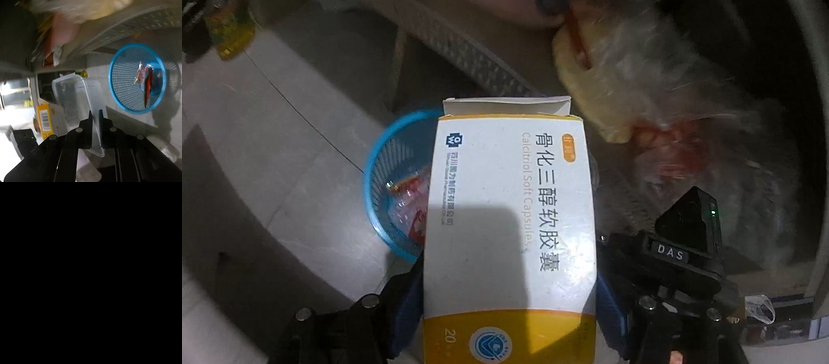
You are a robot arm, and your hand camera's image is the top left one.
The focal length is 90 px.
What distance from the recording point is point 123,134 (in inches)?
2.67

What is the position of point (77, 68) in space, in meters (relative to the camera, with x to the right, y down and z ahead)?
(-0.160, -0.271, 1.009)

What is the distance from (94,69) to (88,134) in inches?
34.43

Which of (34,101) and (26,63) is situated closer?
(26,63)

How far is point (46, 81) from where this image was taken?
130.6cm

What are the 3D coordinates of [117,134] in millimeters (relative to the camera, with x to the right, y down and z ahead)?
(24, 39, 69)

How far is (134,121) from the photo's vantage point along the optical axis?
50.6cm

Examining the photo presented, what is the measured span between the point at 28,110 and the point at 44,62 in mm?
1263

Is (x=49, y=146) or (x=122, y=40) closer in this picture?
(x=49, y=146)

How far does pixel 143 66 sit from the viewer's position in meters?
0.338

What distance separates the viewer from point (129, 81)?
38.0 cm

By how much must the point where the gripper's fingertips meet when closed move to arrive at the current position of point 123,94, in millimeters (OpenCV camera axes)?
(127, -25, 221)

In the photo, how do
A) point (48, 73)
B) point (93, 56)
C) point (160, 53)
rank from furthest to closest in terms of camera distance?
point (48, 73) > point (93, 56) > point (160, 53)

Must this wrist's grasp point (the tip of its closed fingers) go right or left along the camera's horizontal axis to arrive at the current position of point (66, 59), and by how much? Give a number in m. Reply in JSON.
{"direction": "left", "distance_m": 0.173}

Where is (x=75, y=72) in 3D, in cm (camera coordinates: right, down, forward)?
(-19.4, -23.5, 104.3)

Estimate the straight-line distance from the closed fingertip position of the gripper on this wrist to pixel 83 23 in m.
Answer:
0.256

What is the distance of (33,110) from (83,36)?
1.830 meters

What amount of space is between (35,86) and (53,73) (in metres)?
0.446

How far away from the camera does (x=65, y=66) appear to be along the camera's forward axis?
93.6 cm

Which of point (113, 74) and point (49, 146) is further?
point (113, 74)

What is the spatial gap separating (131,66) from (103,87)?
0.434 metres

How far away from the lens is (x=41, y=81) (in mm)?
1234

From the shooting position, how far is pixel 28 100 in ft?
4.717

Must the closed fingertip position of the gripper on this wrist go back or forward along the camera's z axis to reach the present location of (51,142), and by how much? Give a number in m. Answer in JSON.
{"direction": "back", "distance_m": 0.069}

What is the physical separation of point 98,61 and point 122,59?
19.67 inches

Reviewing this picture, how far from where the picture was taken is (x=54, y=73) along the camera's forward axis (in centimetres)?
136.4

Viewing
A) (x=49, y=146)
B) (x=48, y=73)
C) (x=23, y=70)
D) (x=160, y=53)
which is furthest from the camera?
(x=48, y=73)
